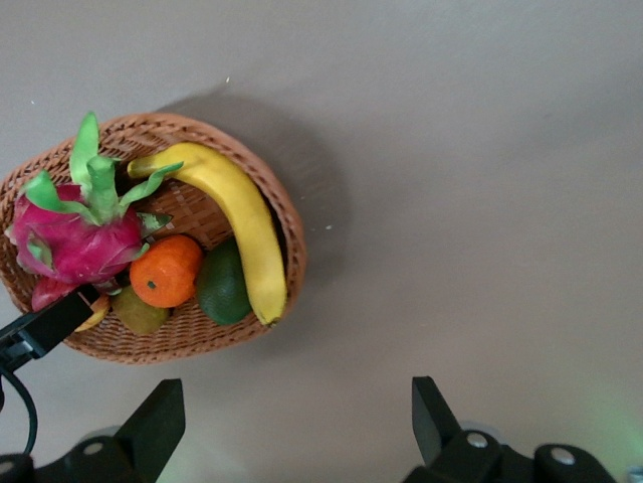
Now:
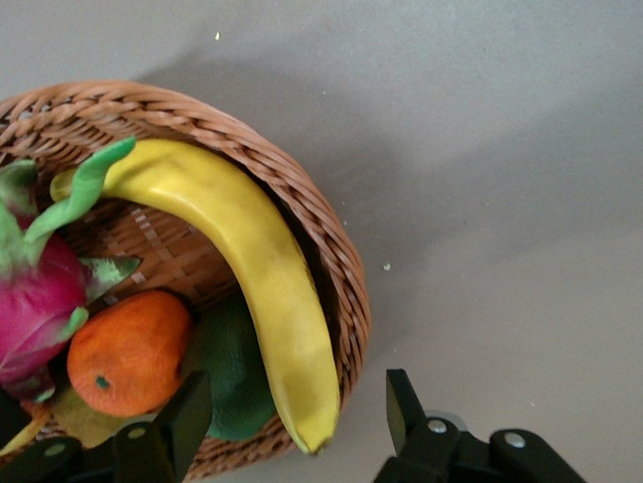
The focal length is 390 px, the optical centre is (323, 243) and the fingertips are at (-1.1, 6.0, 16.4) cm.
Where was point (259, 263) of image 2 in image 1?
[244, 218]
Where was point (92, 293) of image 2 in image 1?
[143, 234]
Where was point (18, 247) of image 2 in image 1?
[116, 208]
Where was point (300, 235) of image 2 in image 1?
[268, 204]
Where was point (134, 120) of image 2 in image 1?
[178, 135]
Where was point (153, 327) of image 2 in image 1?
[181, 254]
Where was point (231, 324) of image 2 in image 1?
[226, 255]
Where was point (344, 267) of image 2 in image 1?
[289, 223]
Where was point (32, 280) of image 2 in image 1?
[118, 225]
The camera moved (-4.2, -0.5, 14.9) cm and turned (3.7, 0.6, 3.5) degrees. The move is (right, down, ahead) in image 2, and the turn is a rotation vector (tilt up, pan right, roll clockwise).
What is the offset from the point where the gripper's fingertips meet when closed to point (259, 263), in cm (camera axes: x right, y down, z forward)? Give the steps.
Match in image 1: (244, 218)
Lens distortion: small
With the camera's turn undone = (244, 218) rotated by (-3.7, -0.6, -3.5) degrees = (239, 248)
Disparity in x = 239 - 259 = -20 px
Pixels from centre = 239 - 323 = -84 px
Depth = (focal length * move right - pixels from centre * move ahead) / disparity = (390 * (-4.2) - (-84) * 14.9) / (-20) = (-1638 - (-1251.6)) / (-20) = -386.4 / (-20) = 19.3 cm
Right of the camera = (x - centre x) * depth / focal length = (259 - 323) * 19.3 / 390 = -3.2 cm
Down from the camera = (y - centre y) * depth / focal length = (263 - 243) * 19.3 / 390 = 1.0 cm
From the fingertips = (right, down, depth) - fingertips = (-3.2, 1.0, 19.3) - (-1.1, 6.0, 16.4) = (-2.1, -5.0, 2.9) cm
Between the fingers? no
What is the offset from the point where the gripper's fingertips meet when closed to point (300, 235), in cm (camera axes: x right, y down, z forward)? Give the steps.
Match in image 1: (268, 204)
Lens distortion: small
With the camera's turn undone = (268, 204) rotated by (-3.7, -0.6, -3.5) degrees = (263, 233)
Disparity in x = 263 - 300 = -37 px
Pixels from centre = 263 - 323 = -60 px
Depth = (focal length * move right - pixels from centre * move ahead) / disparity = (390 * (-4.2) - (-60) * 14.9) / (-37) = (-1638 - (-894)) / (-37) = -744 / (-37) = 20.1 cm
Right of the camera = (x - centre x) * depth / focal length = (300 - 323) * 20.1 / 390 = -1.2 cm
Down from the camera = (y - centre y) * depth / focal length = (235 - 243) * 20.1 / 390 = -0.4 cm
From the fingertips = (right, down, depth) - fingertips = (-1.2, -0.4, 20.1) - (-1.1, 6.0, 16.4) = (-0.1, -6.4, 3.7) cm
Between the fingers? no
